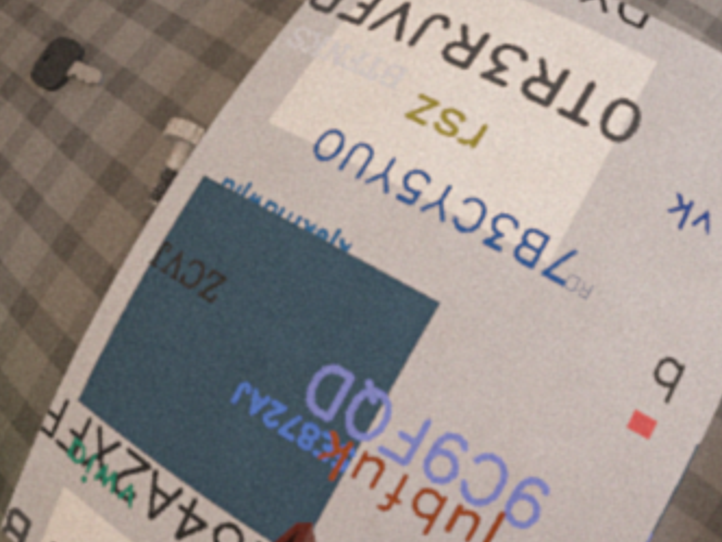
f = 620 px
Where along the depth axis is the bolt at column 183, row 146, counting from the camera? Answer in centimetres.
20.6 centimetres
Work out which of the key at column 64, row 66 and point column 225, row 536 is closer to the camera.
Point column 225, row 536
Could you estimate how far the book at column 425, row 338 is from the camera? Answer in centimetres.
15.1 centimetres
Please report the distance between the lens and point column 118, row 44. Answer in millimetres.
244 millimetres
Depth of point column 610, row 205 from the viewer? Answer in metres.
0.151 metres
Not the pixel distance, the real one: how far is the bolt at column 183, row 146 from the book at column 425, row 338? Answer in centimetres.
11.2 centimetres
